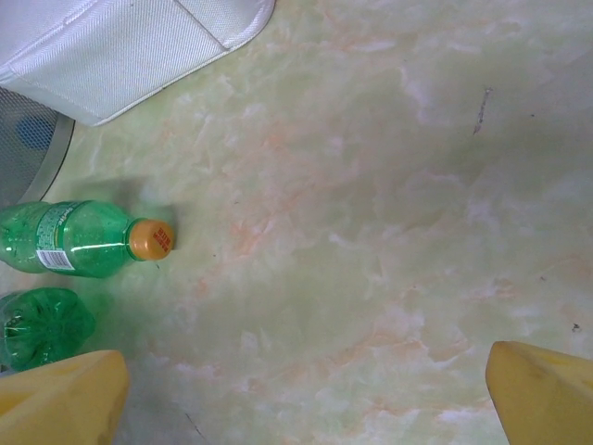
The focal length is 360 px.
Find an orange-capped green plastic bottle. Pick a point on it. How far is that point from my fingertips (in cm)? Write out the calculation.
Where the fingertips would meet: pixel (305, 364), depth ~ 9.3 cm
Orange-capped green plastic bottle: pixel (83, 238), depth ~ 25.8 cm
Forward = object depth - fingertip depth = 25.8 - 9.3 = 16.5 cm
Right of the fingertips ~ -15.7 cm
Down from the fingertips ~ -2.5 cm
Distance = sqrt(forward**2 + right**2 + down**2) = sqrt(16.5**2 + (-15.7)**2 + (-2.5)**2) = 22.9 cm
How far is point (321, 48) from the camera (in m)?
0.255
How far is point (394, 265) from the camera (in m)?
0.200
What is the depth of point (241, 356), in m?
0.234
